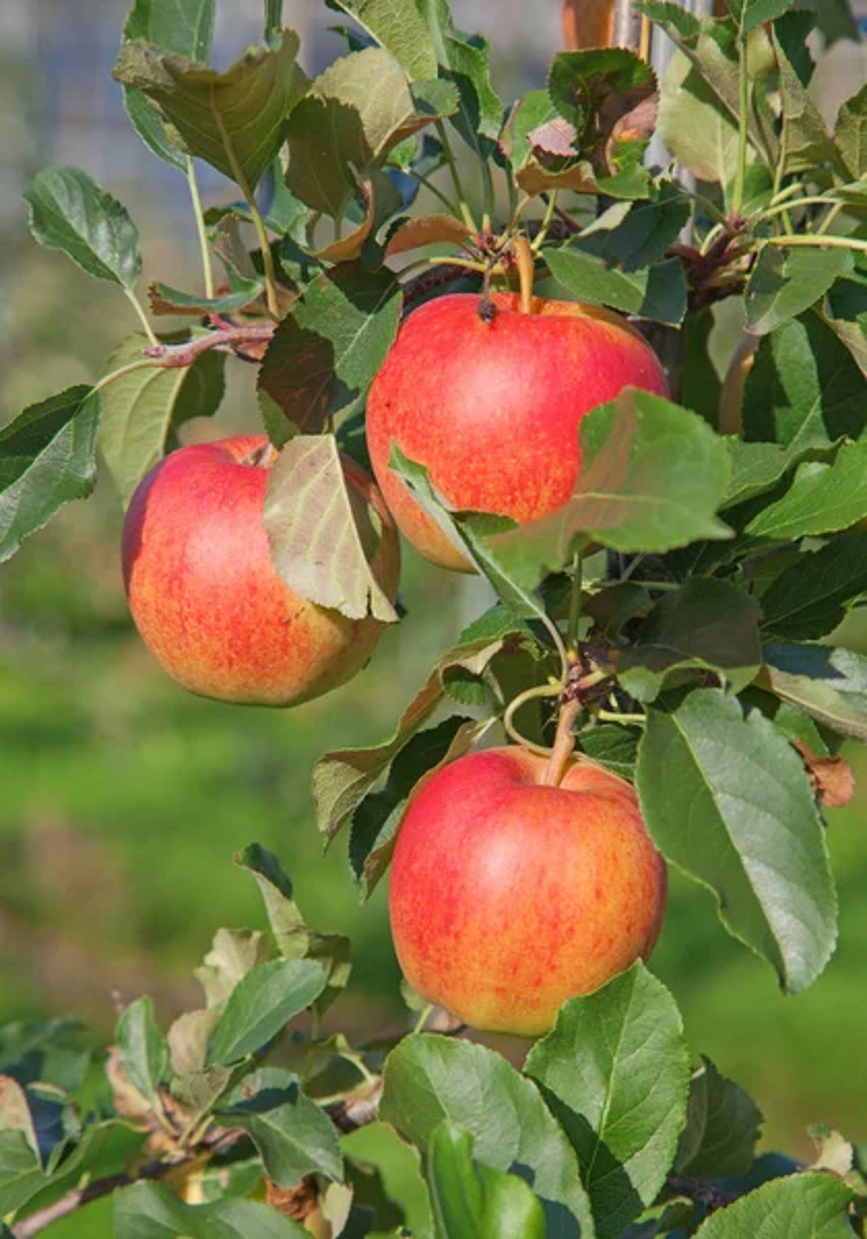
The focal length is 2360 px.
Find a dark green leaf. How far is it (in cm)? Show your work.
Position in the image: (742, 829)
Edge pixels: (680, 705), (818, 973)
Size in pixels = √((818 - 680)² + (973 - 705)²) = 301 px
True size ≈ 7.4 cm
Depth = focal length × true size / size in pixels = 2360 × 7.4 / 301 = 58.0 cm
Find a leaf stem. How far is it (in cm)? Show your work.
Position in the image: (201, 230)
Edge pixels: (188, 160), (211, 300)
Size in pixels = √((211 - 188)² + (300 - 160)²) = 142 px
True size ≈ 4.3 cm
Depth = focal length × true size / size in pixels = 2360 × 4.3 / 142 = 71.5 cm
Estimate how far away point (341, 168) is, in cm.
64.4
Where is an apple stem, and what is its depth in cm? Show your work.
Position in the image: (525, 271)
Edge pixels: (521, 238), (527, 312)
Size in pixels = √((527 - 521)² + (312 - 238)²) = 74 px
True size ≈ 2.1 cm
Depth = focal length × true size / size in pixels = 2360 × 2.1 / 74 = 67.0 cm
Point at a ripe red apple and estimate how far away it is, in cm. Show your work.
Position in the image: (496, 405)
Edge pixels: (380, 484), (624, 321)
Size in pixels = √((624 - 380)² + (484 - 321)²) = 293 px
True size ≈ 7.9 cm
Depth = focal length × true size / size in pixels = 2360 × 7.9 / 293 = 63.6 cm
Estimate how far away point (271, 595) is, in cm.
70.8
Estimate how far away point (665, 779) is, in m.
0.590
